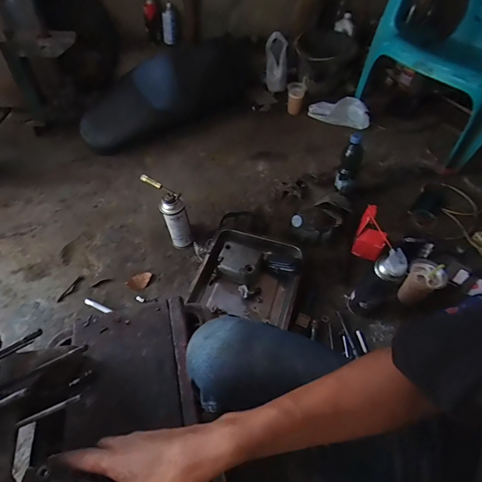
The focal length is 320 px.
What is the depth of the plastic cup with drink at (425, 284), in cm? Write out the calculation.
Edges: (402, 283), (447, 283)
True size: about 11.5 cm
Apparent size = 447 - 402 = 45 px
Distance from the camera = focal length * true size / apparent size = 320 * 11.5 / 45 = 81.8 cm
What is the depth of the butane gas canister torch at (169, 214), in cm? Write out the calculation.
Edges: (144, 174), (182, 248)
True size: about 23.8 cm
Apparent size = sqrt((182 - 144)^2 + (248 - 174)^2) = 83 px
Distance from the camera = focal length * true size / apparent size = 320 * 23.8 / 83 = 91.8 cm
